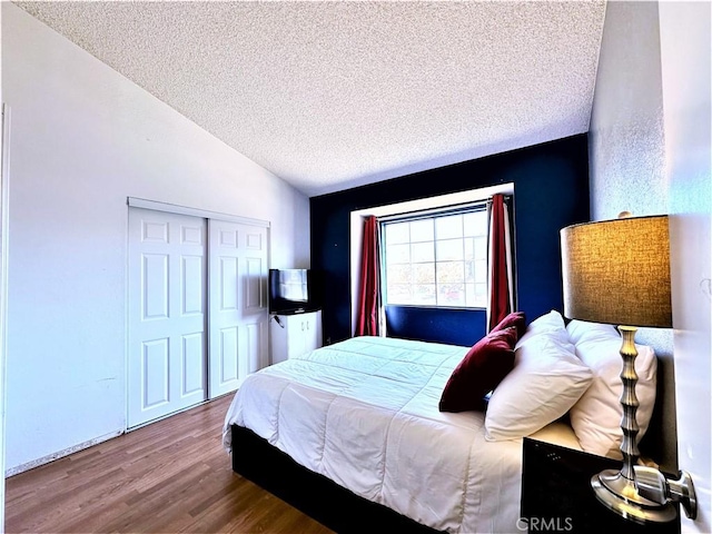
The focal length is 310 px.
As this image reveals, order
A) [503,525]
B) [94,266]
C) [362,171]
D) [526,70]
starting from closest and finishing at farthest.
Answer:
[503,525] < [526,70] < [94,266] < [362,171]

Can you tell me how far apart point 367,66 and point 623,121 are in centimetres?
156

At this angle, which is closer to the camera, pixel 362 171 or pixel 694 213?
pixel 694 213

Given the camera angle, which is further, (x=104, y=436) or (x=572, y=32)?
(x=104, y=436)

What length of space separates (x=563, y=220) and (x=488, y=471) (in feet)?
8.05

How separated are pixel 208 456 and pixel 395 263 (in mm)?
3071

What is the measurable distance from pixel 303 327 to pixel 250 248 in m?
1.18

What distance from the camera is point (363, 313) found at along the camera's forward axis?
4180 millimetres

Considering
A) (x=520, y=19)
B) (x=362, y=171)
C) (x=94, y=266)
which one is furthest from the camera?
(x=362, y=171)

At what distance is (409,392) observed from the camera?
1.67 meters

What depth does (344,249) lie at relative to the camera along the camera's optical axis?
4.25m

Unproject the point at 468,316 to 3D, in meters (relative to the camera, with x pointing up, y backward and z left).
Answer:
(-0.60, -3.75, -1.36)

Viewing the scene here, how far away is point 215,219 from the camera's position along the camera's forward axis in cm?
331

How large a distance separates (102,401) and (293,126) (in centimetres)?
282

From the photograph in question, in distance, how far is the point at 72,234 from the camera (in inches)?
91.4

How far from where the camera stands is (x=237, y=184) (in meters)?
3.54

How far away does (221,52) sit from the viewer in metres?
2.27

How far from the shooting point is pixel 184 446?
2.36 meters

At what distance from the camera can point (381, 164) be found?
3.44m

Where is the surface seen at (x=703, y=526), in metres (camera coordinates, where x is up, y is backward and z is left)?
(-0.39, -0.47, -0.53)

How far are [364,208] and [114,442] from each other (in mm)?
3328

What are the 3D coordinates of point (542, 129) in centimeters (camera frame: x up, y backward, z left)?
(117, -265, -159)

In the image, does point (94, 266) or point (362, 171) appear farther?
point (362, 171)
